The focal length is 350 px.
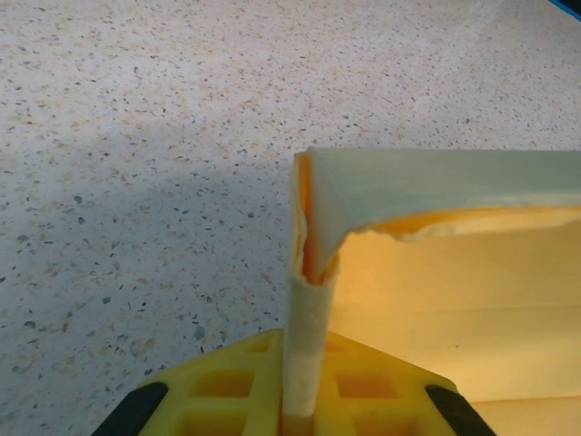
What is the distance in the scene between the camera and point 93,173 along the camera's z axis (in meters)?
0.170

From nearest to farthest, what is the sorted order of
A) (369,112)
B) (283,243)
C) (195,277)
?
(195,277), (283,243), (369,112)

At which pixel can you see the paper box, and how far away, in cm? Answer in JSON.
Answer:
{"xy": [436, 291], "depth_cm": 10.2}

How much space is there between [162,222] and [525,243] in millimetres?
142

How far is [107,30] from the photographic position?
9.31 inches

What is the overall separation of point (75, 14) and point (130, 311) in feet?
0.711

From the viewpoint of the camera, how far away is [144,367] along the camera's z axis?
12.9 cm

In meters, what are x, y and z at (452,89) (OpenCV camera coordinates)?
(0.140, -0.111, 0.303)

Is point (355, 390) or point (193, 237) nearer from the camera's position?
point (355, 390)

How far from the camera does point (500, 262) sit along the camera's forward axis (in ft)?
0.327

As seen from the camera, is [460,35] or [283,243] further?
[460,35]

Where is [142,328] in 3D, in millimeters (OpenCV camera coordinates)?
(-58, 43, 137)

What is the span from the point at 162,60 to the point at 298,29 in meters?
0.126

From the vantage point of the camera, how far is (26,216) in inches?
5.93

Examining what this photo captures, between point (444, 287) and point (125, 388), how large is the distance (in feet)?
0.371

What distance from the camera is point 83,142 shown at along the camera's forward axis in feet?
0.590

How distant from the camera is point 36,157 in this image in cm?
16.8

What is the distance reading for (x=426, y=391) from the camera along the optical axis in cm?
6.1
